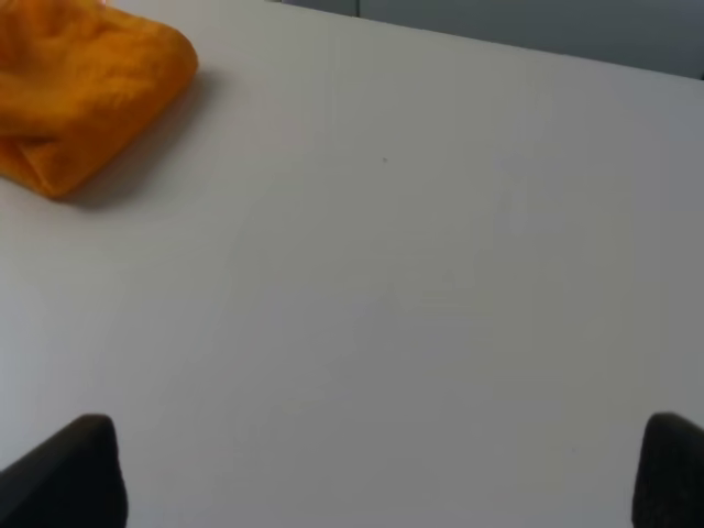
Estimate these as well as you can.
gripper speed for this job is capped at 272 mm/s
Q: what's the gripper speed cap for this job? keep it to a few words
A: 272 mm/s
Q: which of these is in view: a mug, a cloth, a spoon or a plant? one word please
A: cloth
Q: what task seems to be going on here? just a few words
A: maybe wiping or picking something up, but it's unclear
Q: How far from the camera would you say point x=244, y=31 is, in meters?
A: 0.635m
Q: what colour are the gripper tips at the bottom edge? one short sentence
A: the gripper tips are black.
